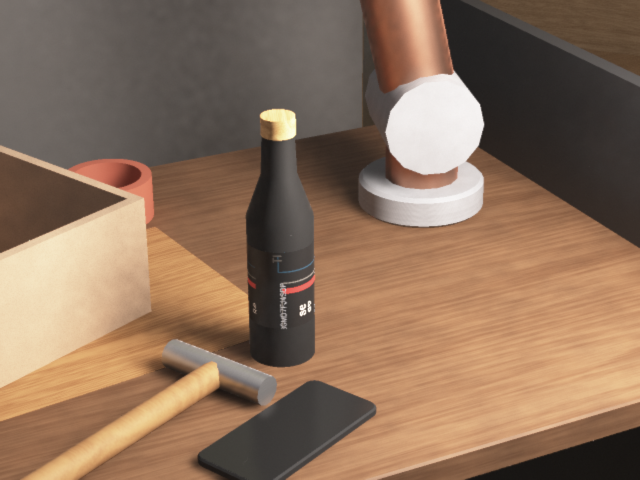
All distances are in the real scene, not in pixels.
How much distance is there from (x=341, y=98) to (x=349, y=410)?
0.918 metres

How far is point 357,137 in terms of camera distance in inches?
72.30

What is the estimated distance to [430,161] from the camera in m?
1.569

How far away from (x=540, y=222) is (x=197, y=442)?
54.9cm

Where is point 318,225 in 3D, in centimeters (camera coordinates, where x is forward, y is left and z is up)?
(160.2, 0.2, 1.6)

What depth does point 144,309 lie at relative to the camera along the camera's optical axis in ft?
4.650

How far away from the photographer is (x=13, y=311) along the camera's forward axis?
1285 millimetres

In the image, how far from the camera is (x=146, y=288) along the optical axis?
1.411 metres

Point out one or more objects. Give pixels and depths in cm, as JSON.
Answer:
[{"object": "bottle", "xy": [280, 252], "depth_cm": 127.9}, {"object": "hammer", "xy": [161, 408], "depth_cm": 122.6}]

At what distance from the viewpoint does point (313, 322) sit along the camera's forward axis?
133.3 cm

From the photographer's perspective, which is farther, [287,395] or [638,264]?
[638,264]

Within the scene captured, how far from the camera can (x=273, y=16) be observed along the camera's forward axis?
199.8cm

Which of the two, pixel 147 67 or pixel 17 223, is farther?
pixel 147 67

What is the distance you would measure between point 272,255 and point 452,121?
0.356 m

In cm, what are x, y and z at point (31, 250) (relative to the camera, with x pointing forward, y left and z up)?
(128.2, 25.1, -0.9)

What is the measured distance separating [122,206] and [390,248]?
0.323 m

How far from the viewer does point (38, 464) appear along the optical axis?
119.2 cm

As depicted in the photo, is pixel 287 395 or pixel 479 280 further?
pixel 479 280
